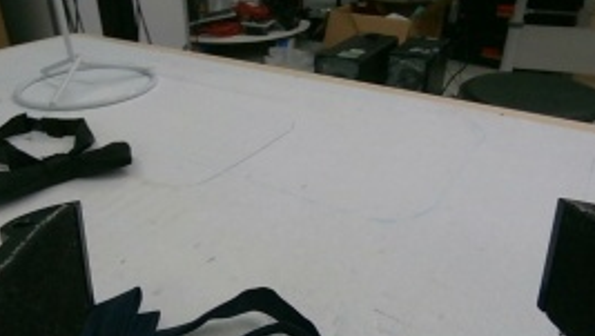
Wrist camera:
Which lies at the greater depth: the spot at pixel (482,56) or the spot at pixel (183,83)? The spot at pixel (482,56)
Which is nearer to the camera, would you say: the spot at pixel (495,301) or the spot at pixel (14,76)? The spot at pixel (495,301)
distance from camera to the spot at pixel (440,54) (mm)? ~1814 millimeters
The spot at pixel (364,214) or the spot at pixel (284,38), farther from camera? The spot at pixel (284,38)
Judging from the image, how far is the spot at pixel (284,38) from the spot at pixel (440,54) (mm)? ~1466 millimeters
